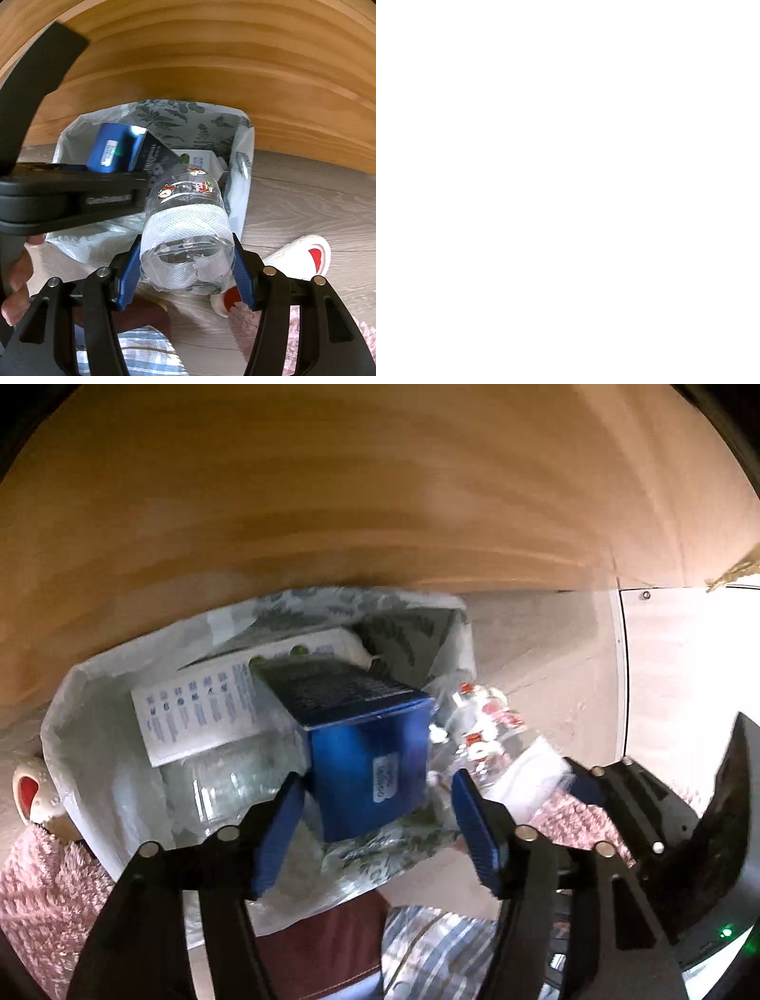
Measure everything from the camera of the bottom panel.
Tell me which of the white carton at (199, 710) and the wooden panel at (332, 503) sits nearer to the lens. the wooden panel
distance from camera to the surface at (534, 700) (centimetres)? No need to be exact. 56 cm
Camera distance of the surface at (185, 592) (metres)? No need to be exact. 0.10 m
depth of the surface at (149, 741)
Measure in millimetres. 182 mm
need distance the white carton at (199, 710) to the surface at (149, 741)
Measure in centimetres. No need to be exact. 5 cm
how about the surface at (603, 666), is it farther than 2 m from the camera nope
